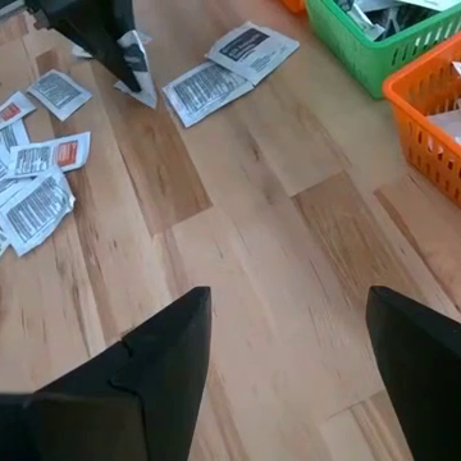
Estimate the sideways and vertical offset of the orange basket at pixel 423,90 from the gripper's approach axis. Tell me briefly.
Move the gripper 7.9 cm right and 4.8 cm up.
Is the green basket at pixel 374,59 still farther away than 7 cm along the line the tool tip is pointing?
yes
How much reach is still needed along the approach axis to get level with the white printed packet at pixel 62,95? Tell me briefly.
25.4 cm more.
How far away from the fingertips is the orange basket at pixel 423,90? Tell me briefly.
The gap is 16.6 cm.
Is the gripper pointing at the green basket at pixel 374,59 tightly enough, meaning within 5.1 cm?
no
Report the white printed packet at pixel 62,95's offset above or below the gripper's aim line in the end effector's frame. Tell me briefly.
Shift 4.0 cm up.
